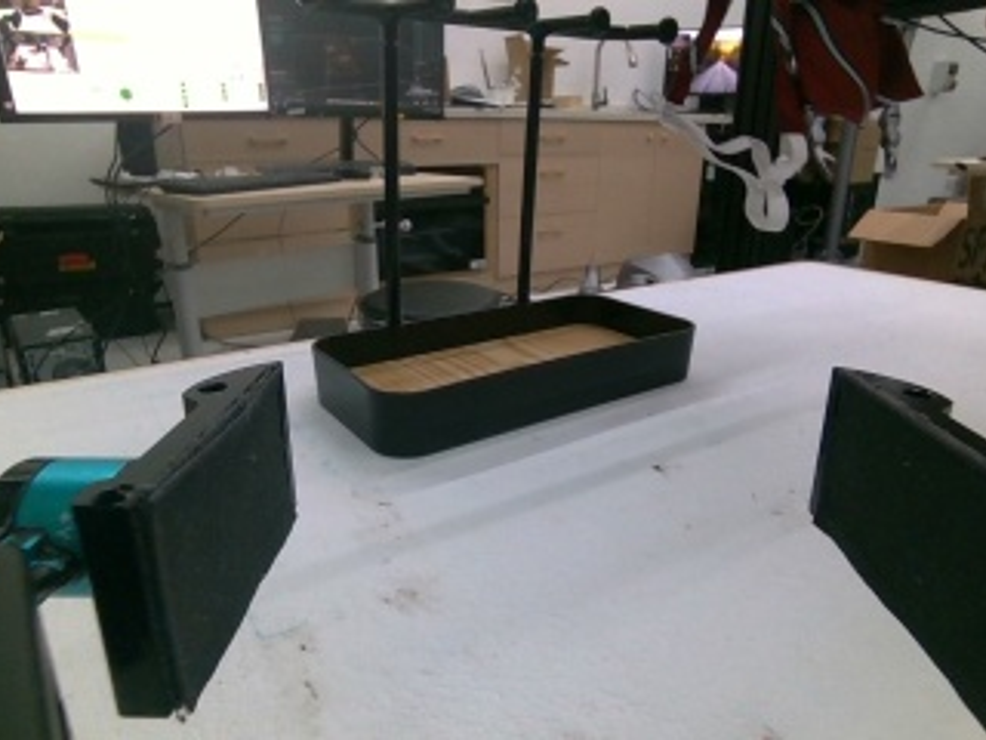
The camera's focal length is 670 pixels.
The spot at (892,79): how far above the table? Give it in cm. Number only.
15.7
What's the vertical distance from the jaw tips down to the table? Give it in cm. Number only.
8.8
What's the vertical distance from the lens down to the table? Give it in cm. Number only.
13.3
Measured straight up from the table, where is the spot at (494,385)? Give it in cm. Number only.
2.7
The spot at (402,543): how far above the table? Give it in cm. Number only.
0.0
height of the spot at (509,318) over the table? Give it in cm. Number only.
2.5
